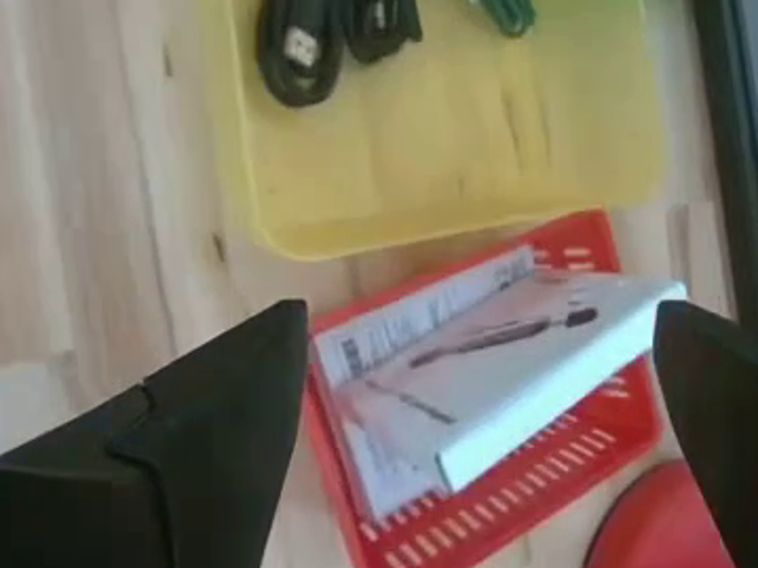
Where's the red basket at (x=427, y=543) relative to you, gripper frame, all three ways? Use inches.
The TCP reaches the red basket after a tool-frame translation of 0.3 inches to the left, 6.6 inches down and 4.6 inches forward.
